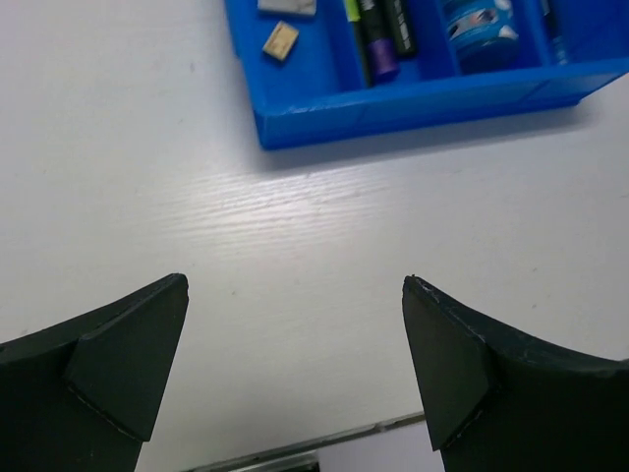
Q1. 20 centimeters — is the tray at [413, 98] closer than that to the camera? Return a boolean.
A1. False

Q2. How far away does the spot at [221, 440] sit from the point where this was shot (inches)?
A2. 12.5 inches, roughly.

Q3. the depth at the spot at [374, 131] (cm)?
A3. Roughly 35.8 centimeters.

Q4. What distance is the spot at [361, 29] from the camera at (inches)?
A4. Its depth is about 14.1 inches.

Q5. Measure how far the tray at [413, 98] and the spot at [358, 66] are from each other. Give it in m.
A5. Around 0.054 meters, point to point.

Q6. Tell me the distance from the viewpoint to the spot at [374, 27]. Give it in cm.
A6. Roughly 35.8 centimeters from the viewpoint.

